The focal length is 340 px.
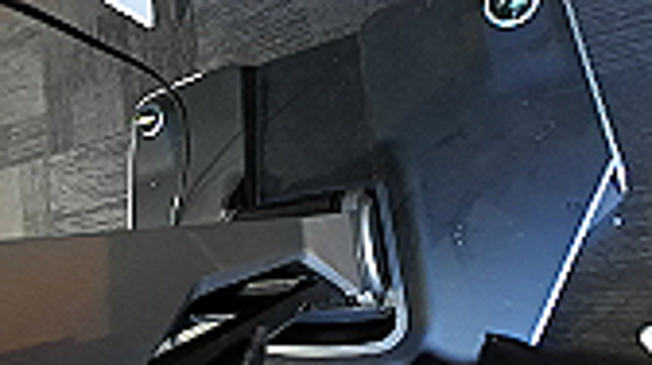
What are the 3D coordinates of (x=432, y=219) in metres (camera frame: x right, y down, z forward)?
(0.130, 0.038, 0.381)

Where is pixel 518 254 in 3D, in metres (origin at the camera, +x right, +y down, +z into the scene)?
(0.205, 0.070, 0.344)

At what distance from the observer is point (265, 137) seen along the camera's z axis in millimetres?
526

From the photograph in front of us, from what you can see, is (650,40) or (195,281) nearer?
(195,281)

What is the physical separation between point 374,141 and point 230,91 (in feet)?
0.816

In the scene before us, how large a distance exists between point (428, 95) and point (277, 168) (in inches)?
9.05

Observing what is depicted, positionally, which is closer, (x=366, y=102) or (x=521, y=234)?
(x=521, y=234)

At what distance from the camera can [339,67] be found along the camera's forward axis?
20.02 inches

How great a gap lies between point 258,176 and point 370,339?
26.8 centimetres

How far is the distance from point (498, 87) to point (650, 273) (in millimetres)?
418

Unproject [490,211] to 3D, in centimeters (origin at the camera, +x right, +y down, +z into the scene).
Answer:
(18.6, 2.8, 36.1)

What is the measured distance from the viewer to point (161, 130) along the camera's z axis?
0.567 m

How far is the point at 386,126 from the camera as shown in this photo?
0.422 metres

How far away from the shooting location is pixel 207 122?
0.534 metres

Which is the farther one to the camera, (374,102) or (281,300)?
(374,102)

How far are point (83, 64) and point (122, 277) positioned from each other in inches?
47.47

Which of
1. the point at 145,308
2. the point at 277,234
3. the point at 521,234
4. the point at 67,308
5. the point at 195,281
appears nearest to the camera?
the point at 67,308

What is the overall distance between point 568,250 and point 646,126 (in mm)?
356

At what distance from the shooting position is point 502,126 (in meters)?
0.371

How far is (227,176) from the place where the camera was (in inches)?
19.68

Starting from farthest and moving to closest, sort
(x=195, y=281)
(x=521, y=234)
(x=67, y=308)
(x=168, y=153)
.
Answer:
(x=168, y=153)
(x=521, y=234)
(x=195, y=281)
(x=67, y=308)

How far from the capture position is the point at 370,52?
44.9 cm

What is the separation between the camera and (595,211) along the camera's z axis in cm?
32.9
